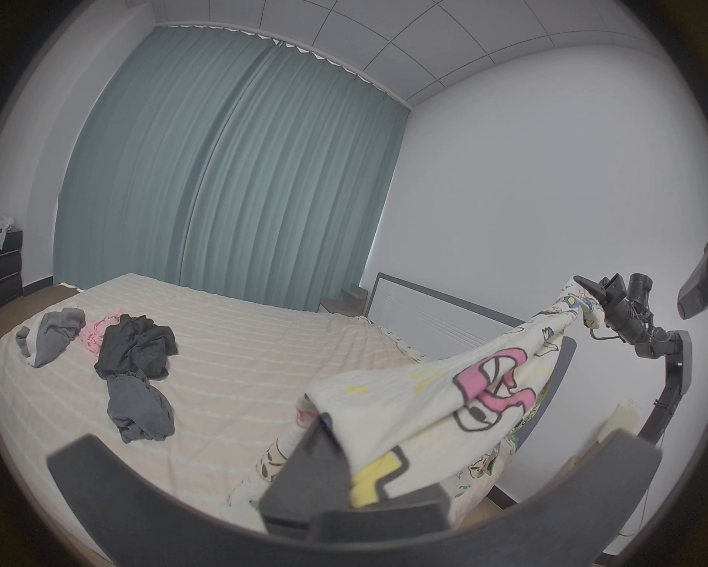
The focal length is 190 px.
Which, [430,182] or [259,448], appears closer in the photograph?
[259,448]

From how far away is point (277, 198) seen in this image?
1.495m

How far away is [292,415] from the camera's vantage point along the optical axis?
1.574 ft

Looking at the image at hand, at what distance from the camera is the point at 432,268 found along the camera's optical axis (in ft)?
4.023

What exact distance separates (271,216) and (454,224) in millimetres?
1434

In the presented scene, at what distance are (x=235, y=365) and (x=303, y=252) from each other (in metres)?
1.266

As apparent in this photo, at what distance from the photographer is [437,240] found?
4.033 ft

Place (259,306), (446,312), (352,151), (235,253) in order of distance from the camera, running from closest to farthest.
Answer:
(446,312), (259,306), (235,253), (352,151)

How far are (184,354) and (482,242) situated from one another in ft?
4.893

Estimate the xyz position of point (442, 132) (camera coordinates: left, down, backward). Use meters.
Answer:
(-0.792, -1.331, -1.317)

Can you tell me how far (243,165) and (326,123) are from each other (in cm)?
87.6

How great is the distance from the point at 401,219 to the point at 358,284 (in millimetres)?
800

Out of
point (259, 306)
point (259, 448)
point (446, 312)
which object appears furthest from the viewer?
point (259, 306)

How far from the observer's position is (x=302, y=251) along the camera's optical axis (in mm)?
1717

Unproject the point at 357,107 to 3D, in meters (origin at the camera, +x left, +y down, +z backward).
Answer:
(-0.048, -1.832, -1.555)

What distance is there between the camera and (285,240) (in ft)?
5.307

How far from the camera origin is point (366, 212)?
1882 millimetres

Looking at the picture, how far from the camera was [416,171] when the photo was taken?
1552mm

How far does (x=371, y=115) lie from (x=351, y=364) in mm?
2321

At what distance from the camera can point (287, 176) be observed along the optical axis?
1.477m

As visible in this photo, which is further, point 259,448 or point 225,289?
point 225,289

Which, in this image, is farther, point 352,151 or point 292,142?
point 352,151

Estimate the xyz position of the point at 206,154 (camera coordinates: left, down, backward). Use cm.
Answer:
(119.0, -104.1, -111.1)
